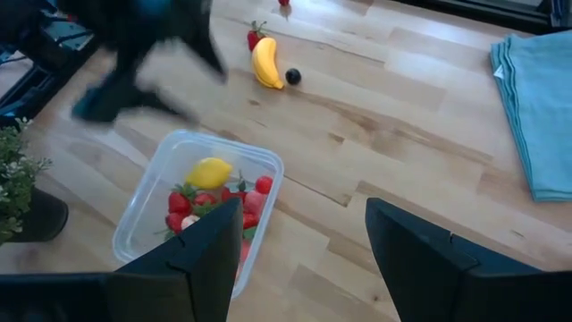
Q: Given the gripper's current pointing direction, how far ahead of the fingertips is the small dark berry at x=292, y=74 in mm?
A: 365 mm or so.
Q: What forward advance puts the fingertips level with the red strawberry at x=255, y=35 in mm?
A: Around 425 mm forward.
Q: How should I move, left or right, to get my gripper in line with the red strawberry at x=255, y=35?
A: left
Q: As seen by the hand camera, should the hand move up or down to line up on the small dark berry at x=292, y=74?
A: Nudge it up.
